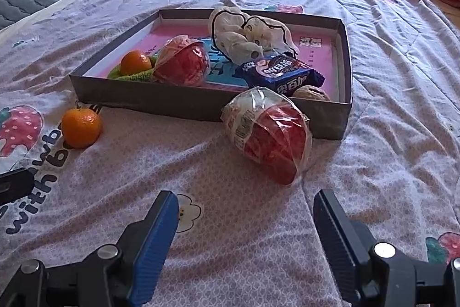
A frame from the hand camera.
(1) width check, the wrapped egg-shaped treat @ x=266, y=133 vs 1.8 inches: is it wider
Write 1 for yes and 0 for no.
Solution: 1
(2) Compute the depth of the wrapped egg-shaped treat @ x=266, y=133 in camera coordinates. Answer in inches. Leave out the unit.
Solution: 7.2
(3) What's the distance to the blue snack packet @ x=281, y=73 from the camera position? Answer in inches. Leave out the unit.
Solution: 10.3
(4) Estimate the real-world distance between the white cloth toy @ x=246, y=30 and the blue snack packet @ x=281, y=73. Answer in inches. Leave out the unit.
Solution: 3.6
